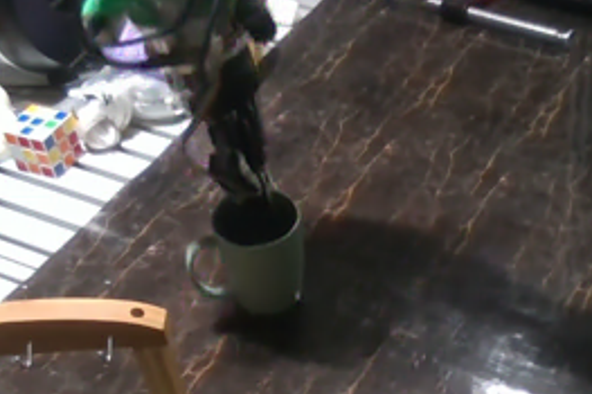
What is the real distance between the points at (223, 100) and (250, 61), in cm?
4.1
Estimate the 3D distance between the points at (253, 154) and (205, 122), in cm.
5.8
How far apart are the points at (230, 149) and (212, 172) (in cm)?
3.4
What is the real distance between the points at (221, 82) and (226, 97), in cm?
1.5
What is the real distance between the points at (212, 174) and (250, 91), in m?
0.077
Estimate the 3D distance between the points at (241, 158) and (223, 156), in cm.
4.5
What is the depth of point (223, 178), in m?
0.892
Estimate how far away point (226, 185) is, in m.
0.906
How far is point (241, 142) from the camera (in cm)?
89.9
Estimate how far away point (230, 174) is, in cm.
87.7
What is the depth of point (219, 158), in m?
0.872
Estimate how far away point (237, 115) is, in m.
0.892
